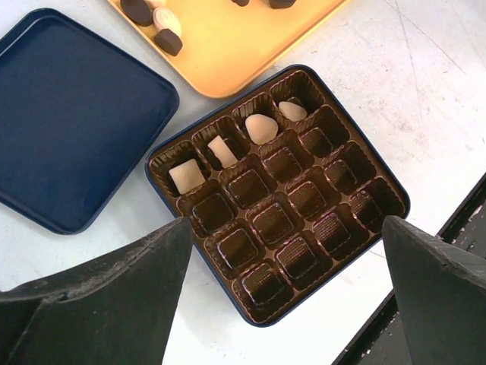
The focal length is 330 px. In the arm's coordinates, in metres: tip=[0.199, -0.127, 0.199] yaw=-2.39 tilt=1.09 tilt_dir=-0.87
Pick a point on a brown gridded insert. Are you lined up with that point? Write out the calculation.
Brown gridded insert: at (288, 211)
Spot straight below the gripper: (270, 237)
Error right in the picture: about 0.017 m
Error up in the picture: about 0.025 m
Picture right, in the arm's axes = (cos(yaw), sin(yaw)) = (cos(-2.39), sin(-2.39)) = (-0.731, -0.683)
Picture up, in the arm's axes = (-sin(yaw), cos(yaw)) = (0.683, -0.731)
Move = error right * picture right + error up * picture up = 0.017 * (-0.731, -0.683) + 0.025 * (0.683, -0.731) = (0.005, -0.030) m
Goal = tip + move = (0.199, -0.127) + (0.005, -0.030) = (0.204, -0.157) m
Length of the move = sqrt(0.005^2 + (-0.030)^2) = 0.030 m
Lined up (within 0.02 m)? 0.030 >= 0.02, so no
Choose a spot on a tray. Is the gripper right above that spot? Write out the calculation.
Tray: at (71, 106)
Spot straight below the gripper: (270, 237)
Error right in the picture: about -0.210 m
Error up in the picture: about 0.133 m
Picture right, in the arm's axes = (cos(yaw), sin(yaw)) = (cos(-2.39), sin(-2.39)) = (-0.731, -0.683)
Picture up, in the arm's axes = (-sin(yaw), cos(yaw)) = (0.683, -0.731)
Move = error right * picture right + error up * picture up = -0.210 * (-0.731, -0.683) + 0.133 * (0.683, -0.731) = (0.244, 0.046) m
Goal = tip + move = (0.199, -0.127) + (0.244, 0.046) = (0.443, -0.081) m
Length of the move = sqrt(0.244^2 + 0.046^2) = 0.248 m
Lined up (within 0.02 m)? 0.248 >= 0.02, so no
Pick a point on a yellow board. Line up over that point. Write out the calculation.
Yellow board: at (236, 38)
Spot straight below the gripper: (270, 237)
Error right in the picture: about -0.042 m
Error up in the picture: about 0.224 m
Picture right, in the arm's axes = (cos(yaw), sin(yaw)) = (cos(-2.39), sin(-2.39)) = (-0.731, -0.683)
Picture up, in the arm's axes = (-sin(yaw), cos(yaw)) = (0.683, -0.731)
Move = error right * picture right + error up * picture up = -0.042 * (-0.731, -0.683) + 0.224 * (0.683, -0.731) = (0.184, -0.135) m
Goal = tip + move = (0.199, -0.127) + (0.184, -0.135) = (0.383, -0.262) m
Length of the move = sqrt(0.184^2 + (-0.135)^2) = 0.228 m
Lined up before moving (within 0.02 m)? 0.228 >= 0.02, so no
